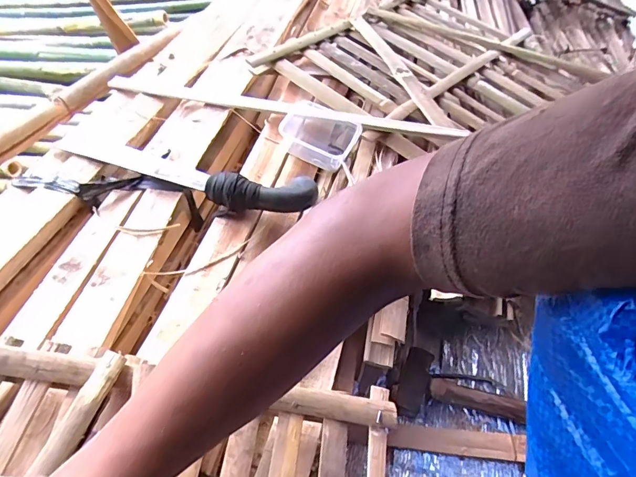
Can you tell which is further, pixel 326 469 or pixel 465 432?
pixel 465 432

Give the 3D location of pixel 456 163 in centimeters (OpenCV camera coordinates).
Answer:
(6.0, -3.3, 17.7)

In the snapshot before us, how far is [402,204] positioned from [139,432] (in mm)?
169

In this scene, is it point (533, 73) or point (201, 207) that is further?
point (533, 73)

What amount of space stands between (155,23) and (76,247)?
1.897 meters

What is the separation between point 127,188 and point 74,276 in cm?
14.5

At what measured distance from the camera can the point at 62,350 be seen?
379 millimetres

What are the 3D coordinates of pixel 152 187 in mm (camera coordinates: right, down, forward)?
(-224, -69, 550)

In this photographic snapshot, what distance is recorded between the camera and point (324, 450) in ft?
1.221

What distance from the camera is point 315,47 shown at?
72.3 centimetres

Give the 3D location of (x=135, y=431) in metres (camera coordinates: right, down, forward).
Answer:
(-0.091, 0.096, 0.202)

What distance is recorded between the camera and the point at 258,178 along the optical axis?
0.578 m

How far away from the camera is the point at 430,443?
1.598ft

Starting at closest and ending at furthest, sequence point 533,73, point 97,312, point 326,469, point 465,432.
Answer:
point 326,469 < point 97,312 < point 465,432 < point 533,73

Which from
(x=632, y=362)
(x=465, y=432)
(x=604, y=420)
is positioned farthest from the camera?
(x=465, y=432)

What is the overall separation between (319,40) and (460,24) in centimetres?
30.2

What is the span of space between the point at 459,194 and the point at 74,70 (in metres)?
1.843

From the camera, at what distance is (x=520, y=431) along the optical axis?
50.1 cm

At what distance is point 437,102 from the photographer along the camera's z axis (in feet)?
2.142

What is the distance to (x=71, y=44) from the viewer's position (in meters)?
2.071

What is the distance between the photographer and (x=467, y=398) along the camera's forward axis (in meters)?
0.500

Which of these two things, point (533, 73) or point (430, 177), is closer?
point (430, 177)

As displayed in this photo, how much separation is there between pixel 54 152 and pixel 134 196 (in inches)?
5.72
